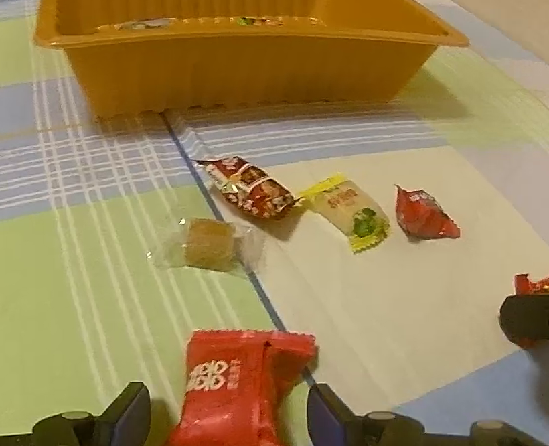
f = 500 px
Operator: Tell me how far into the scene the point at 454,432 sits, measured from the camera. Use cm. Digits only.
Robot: 17.1
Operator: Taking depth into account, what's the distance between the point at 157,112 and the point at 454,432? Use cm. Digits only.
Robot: 24.4
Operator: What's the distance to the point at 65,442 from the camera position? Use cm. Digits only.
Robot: 8.2
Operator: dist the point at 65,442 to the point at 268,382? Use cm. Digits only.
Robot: 7.9
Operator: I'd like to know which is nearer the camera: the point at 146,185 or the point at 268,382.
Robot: point at 268,382
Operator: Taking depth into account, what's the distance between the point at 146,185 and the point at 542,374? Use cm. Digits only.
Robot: 21.3
